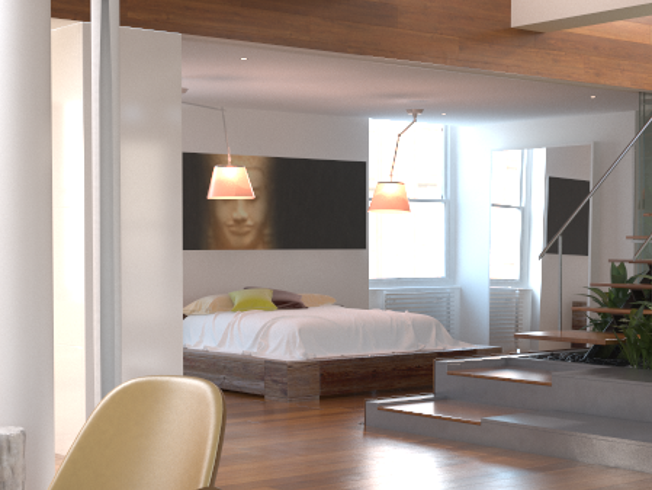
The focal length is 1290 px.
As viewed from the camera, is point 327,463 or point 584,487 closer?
point 584,487

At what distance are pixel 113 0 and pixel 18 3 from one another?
597 mm

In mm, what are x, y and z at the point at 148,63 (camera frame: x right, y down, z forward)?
(-946, -967, 6924)

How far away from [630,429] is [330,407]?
2.63 metres

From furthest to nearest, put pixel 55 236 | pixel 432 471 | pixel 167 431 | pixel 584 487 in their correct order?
1. pixel 55 236
2. pixel 432 471
3. pixel 584 487
4. pixel 167 431

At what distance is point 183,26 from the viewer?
706cm

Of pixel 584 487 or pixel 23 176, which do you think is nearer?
pixel 23 176

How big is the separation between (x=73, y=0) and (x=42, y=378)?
222cm

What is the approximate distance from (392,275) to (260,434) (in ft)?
18.7

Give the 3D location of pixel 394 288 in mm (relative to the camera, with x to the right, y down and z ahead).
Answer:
(690, 443, 13013)

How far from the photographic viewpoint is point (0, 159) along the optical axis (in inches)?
207

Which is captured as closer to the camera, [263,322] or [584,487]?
[584,487]

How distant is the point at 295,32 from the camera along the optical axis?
7535 millimetres

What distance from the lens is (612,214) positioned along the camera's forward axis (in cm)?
1206

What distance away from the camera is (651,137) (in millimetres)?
9824

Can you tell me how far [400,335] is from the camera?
10208 millimetres

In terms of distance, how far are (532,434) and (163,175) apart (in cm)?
243

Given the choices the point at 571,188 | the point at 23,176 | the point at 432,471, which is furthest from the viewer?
the point at 571,188

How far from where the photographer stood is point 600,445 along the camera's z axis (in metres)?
6.55

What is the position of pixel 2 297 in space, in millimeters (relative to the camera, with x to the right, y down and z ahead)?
(-1325, 215, 5273)

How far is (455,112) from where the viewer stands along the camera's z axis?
39.6ft

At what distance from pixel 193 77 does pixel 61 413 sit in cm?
342

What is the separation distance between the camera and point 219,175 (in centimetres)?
945
